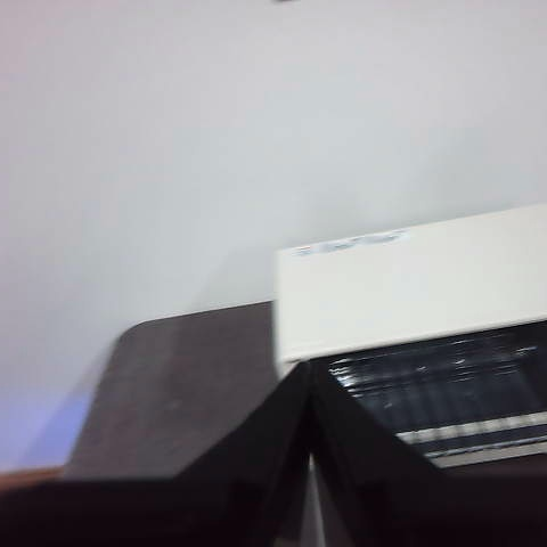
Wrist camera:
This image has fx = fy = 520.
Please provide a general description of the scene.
A white, box-shaped object with a dark, glossy front section stands on the right, beside a dark greyish-brown surface. A plain, pale background fills the upper part of the view, with a bluish tint at the lower left. The dark fingers of a gripper extend into the view from the bottom edge.
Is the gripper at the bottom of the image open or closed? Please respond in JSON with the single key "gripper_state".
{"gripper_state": "closed"}
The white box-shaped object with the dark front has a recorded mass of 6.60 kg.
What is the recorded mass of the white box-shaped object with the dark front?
6.60 kg
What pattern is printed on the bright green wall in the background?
The wall is plain and whitish, not green.
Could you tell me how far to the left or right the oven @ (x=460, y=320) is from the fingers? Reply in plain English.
The left/right displacement of the oven @ (x=460, y=320) relative to the tool tip is 14.3 cm right.
